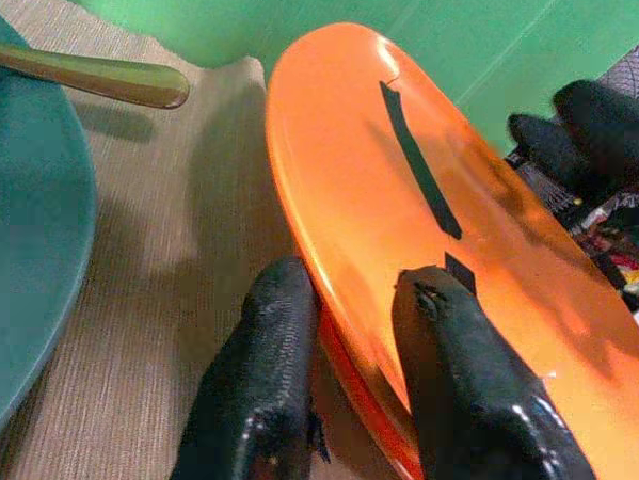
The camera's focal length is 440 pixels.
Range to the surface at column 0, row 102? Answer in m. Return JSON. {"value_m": 0.13}
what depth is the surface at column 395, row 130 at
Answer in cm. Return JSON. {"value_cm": 21}
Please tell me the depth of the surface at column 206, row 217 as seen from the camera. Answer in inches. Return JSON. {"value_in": 7}
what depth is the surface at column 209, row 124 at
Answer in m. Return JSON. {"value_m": 0.23}
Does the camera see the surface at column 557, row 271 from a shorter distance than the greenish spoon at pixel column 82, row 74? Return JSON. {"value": false}
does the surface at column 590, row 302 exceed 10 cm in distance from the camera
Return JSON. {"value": true}
